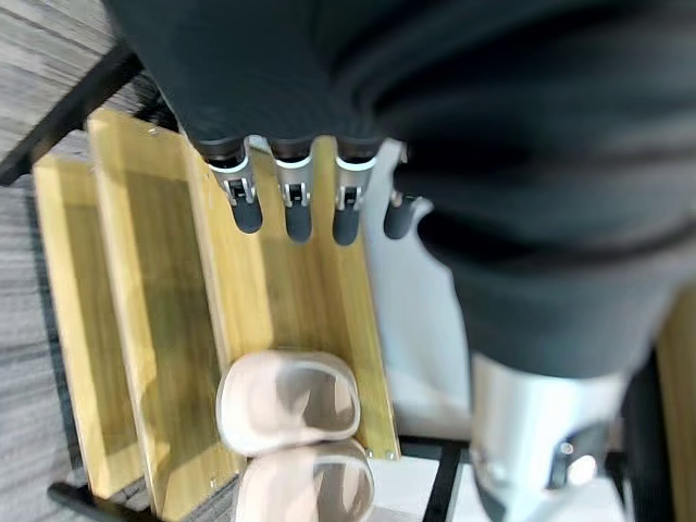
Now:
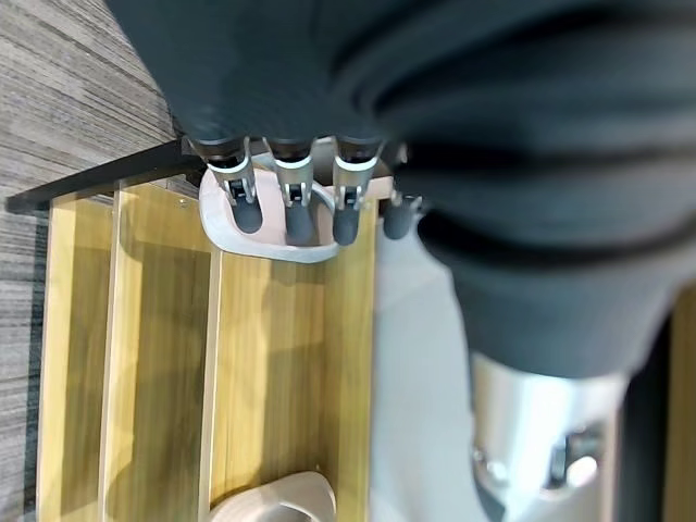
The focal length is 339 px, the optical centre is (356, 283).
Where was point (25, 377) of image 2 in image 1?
[45, 341]
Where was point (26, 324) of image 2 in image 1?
[35, 291]
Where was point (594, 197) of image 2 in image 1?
on the gripper
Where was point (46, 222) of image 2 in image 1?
[32, 193]
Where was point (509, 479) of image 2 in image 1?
on the gripper
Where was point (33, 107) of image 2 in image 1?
out of view
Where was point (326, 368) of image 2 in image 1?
[325, 271]
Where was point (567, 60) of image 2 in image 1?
on the gripper
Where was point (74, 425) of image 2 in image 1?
[101, 373]
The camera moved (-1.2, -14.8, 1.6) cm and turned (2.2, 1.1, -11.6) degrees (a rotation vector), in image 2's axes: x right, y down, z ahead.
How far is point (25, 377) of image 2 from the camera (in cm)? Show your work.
Same point in image 1: (45, 341)
Lens distortion: small
Without the rotation = (45, 341) rotated by (-2.2, -1.1, 11.6) degrees = (25, 290)
Parallax in y = 290 − 377 = -87 px
Pixels from centre = 290 − 283 = 7 px
Depth = (focal length × move down − pixels from centre × move ahead) ÷ parallax = (339 × (-14.8) − 7 × 1.6) ÷ (-87) = (-5017.2 − 11.2) ÷ (-87) = -5028.4 ÷ (-87) = 57.8 cm
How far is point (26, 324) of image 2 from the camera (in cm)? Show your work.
Same point in image 1: (35, 291)
Lens distortion: small
Without the rotation = (35, 291) rotated by (-2.2, -1.1, 11.6) degrees = (27, 238)
Parallax in y = 238 − 324 = -86 px
Pixels from centre = 238 − 283 = -45 px
Depth = (focal length × move down − pixels from centre × move ahead) ÷ parallax = (339 × (-14.8) − (-45) × 1.6) ÷ (-86) = (-5017.2 − (-72)) ÷ (-86) = -4945.2 ÷ (-86) = 57.5 cm
